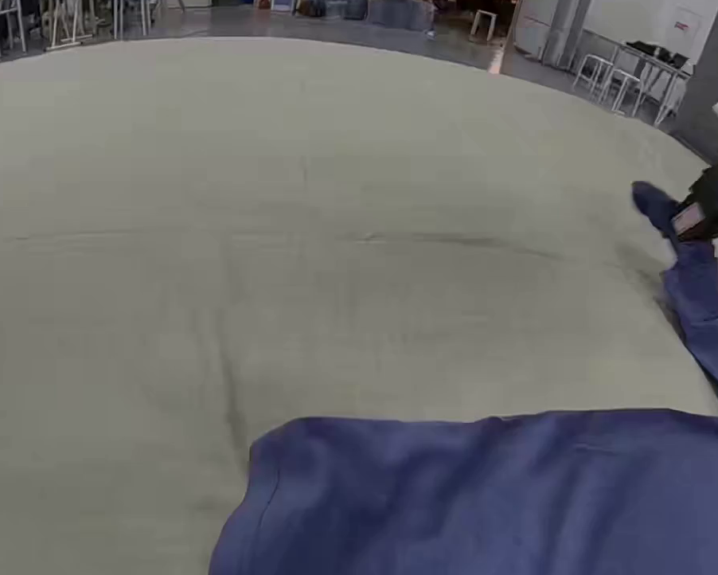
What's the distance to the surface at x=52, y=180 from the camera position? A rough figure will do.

about 37 cm

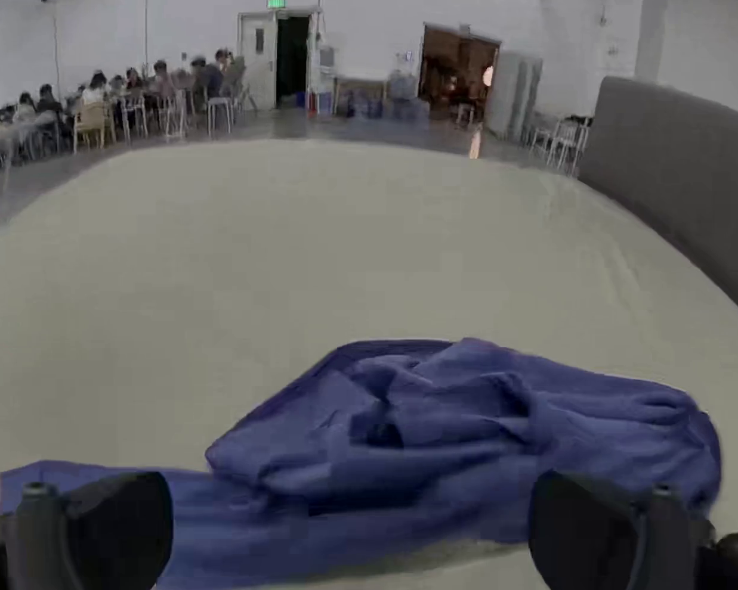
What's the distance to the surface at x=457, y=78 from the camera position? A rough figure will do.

about 618 cm

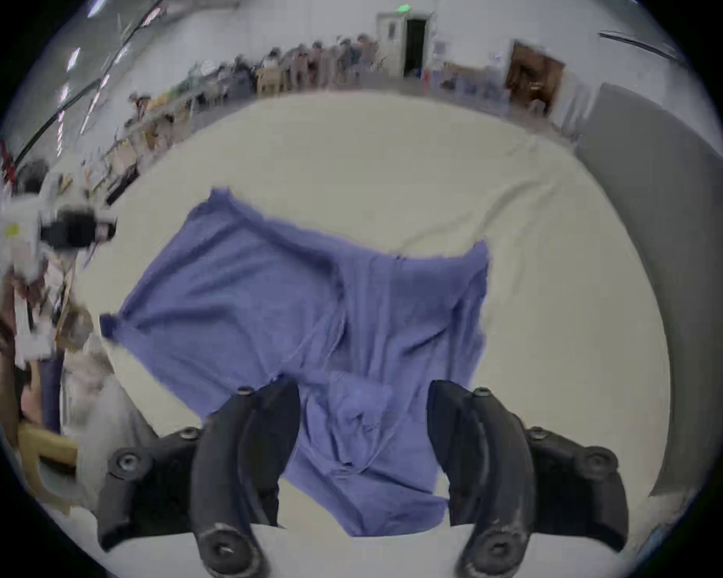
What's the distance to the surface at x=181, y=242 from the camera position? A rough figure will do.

about 32 cm

